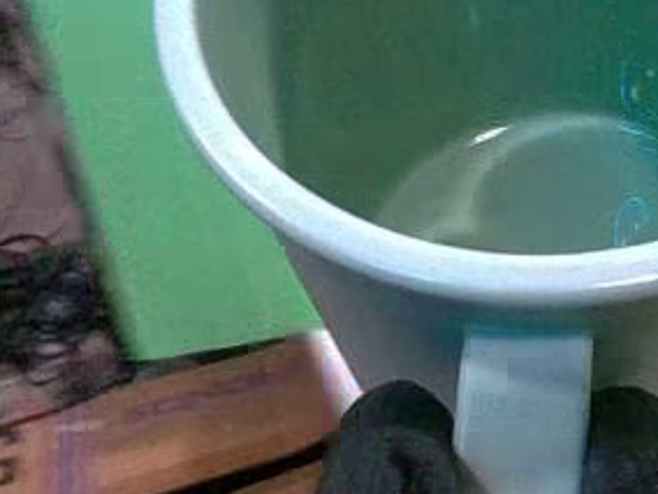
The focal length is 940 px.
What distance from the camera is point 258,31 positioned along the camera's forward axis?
11.7 centimetres

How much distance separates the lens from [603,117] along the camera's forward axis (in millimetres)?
155

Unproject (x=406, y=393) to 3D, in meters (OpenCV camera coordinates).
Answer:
(0.007, 0.013, 0.085)

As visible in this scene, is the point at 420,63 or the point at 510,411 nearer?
the point at 510,411

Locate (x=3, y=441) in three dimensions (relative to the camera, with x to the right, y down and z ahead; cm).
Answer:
(-28.2, 17.1, 83.8)

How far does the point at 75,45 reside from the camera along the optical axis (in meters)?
0.415

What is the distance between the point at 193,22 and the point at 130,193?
0.347 m

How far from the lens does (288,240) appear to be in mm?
84

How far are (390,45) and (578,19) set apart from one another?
0.098ft

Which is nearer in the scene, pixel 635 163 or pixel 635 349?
pixel 635 349

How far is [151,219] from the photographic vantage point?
44.0 centimetres

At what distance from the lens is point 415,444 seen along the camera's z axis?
7.5 cm

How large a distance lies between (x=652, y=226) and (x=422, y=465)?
8.8 centimetres

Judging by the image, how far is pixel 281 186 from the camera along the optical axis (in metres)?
0.083

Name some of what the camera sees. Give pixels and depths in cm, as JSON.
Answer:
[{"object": "pale teal mug", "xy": [585, 103], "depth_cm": 15.6}]

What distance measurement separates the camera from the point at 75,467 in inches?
30.97

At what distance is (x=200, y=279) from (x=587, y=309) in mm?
387

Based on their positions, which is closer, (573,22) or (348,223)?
(348,223)
